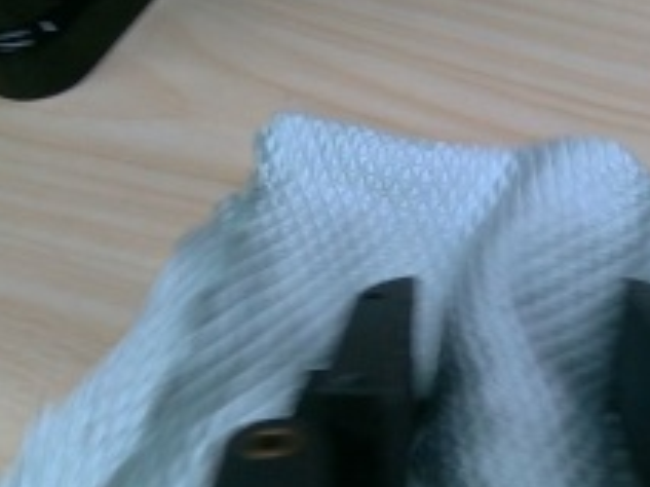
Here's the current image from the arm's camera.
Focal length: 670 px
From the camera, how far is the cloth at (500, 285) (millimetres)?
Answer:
about 87 millimeters
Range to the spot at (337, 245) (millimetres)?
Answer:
about 102 millimeters
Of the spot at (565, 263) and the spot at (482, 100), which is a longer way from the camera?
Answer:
the spot at (482, 100)
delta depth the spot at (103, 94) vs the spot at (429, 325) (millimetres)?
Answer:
about 67 millimeters
